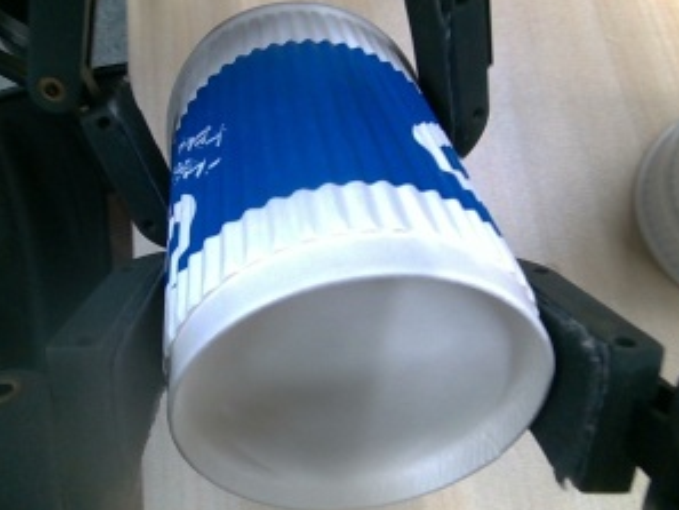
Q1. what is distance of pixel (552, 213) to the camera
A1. The depth is 18.2 centimeters.

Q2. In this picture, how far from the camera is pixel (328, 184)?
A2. It's roughly 6.6 centimeters from the lens.

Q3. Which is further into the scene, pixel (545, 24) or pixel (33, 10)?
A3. Pixel (545, 24) sits farther back.

